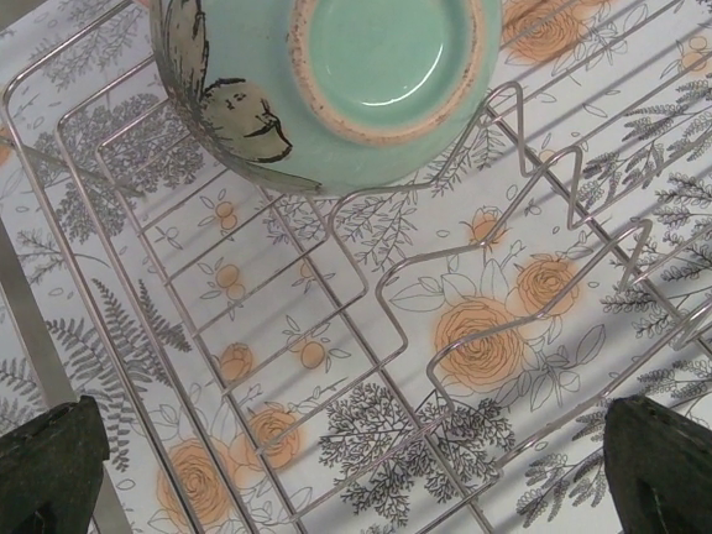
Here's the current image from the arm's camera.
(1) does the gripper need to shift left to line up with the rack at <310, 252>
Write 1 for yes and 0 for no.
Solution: 1
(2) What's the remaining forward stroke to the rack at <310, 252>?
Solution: 0.172 m
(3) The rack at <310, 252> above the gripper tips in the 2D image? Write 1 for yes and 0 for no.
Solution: 1
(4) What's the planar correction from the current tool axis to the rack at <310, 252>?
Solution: 0.019 m to the left / 0.051 m down
